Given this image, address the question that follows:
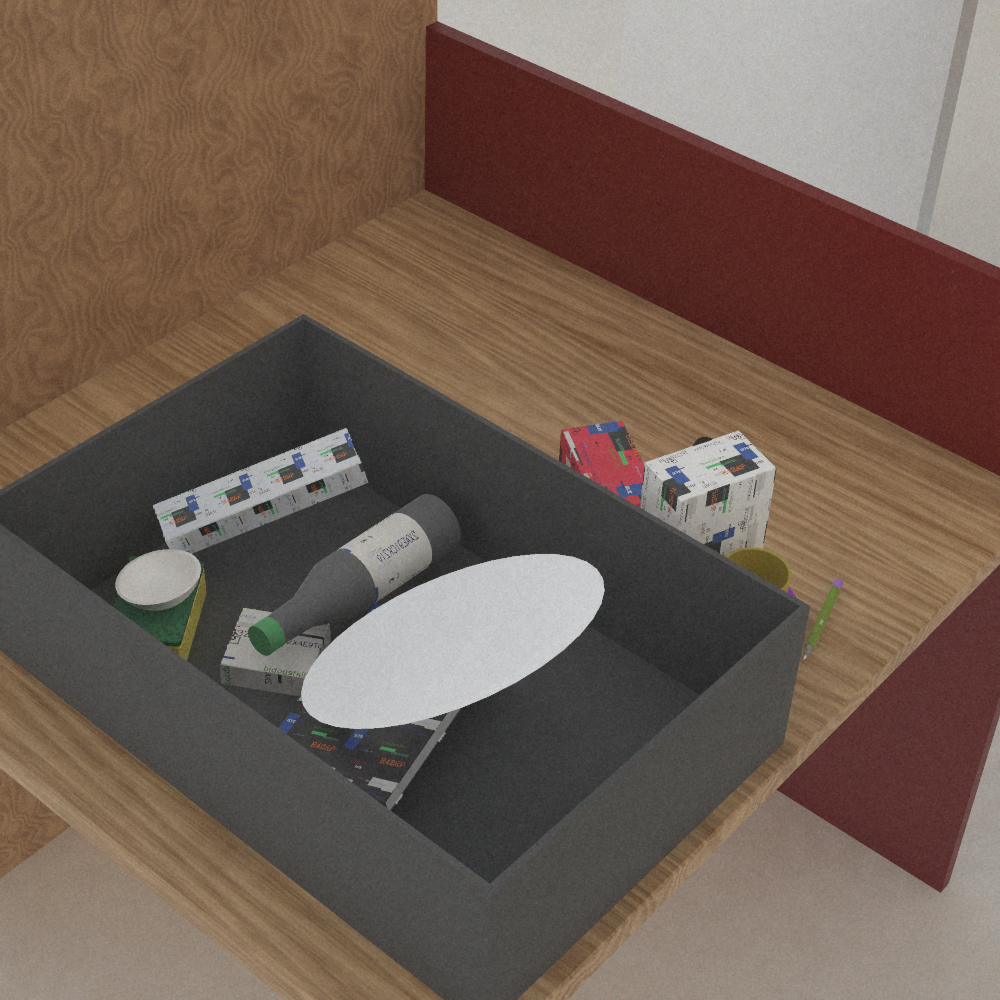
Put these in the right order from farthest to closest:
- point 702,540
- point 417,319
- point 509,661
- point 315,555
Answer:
1. point 417,319
2. point 315,555
3. point 702,540
4. point 509,661

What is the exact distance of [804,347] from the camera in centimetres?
206.0

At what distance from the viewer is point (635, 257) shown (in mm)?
2165

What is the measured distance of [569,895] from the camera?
1.447 m

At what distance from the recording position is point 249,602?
5.848 ft

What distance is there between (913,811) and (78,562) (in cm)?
110.8

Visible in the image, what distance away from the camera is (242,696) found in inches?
66.58

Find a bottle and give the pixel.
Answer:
(363, 571)

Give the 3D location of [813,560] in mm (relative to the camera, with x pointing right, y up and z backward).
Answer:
(309, -60, -1858)

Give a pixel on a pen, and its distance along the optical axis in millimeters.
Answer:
(822,617), 1784 millimeters

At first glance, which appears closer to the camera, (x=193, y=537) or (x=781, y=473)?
(x=193, y=537)

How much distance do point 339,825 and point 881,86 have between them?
5.773ft

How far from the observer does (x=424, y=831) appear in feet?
5.190

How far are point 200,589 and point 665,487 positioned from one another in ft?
1.458

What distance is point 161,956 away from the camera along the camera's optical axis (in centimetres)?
224.6

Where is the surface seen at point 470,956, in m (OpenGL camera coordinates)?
(-0.022, -0.338, -1.397)

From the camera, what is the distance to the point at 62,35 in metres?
1.792

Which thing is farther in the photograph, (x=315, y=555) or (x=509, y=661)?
(x=315, y=555)

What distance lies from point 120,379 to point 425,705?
742mm
